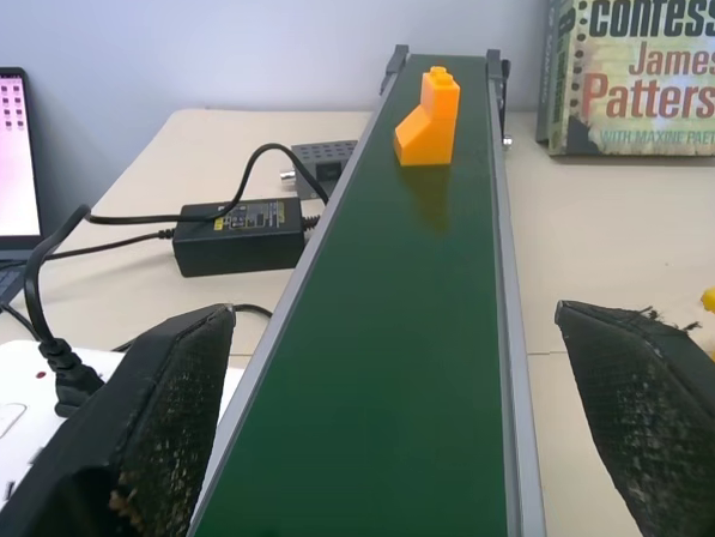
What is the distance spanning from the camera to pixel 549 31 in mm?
470

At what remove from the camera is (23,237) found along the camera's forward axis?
0.638 meters

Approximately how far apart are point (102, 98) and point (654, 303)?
65.0cm

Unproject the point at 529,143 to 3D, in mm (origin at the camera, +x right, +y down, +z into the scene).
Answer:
(182, -132, 499)

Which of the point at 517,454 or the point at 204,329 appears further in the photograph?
the point at 517,454

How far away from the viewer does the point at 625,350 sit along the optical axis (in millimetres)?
77

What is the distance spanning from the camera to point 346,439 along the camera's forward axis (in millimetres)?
142

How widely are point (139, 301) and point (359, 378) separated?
0.214m

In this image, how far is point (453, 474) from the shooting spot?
132 mm

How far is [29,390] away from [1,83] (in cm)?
56.4

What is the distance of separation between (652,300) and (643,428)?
0.869 ft

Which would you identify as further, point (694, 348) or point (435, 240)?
point (435, 240)

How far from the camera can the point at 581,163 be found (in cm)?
46.1

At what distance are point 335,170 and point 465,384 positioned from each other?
27.8 cm

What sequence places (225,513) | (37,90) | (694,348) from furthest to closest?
(37,90) > (225,513) > (694,348)

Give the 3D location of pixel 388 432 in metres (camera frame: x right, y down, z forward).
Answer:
(0.010, 0.050, 0.144)

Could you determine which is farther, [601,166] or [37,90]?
[37,90]

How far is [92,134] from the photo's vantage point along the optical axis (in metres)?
0.635

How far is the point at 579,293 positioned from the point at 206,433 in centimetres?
27.9

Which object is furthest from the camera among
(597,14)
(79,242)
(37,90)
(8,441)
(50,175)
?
(50,175)

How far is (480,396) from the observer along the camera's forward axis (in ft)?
0.505

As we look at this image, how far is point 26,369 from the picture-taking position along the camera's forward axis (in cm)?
23.0

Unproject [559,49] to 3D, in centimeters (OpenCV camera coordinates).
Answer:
(19.2, -20.7, 44.5)
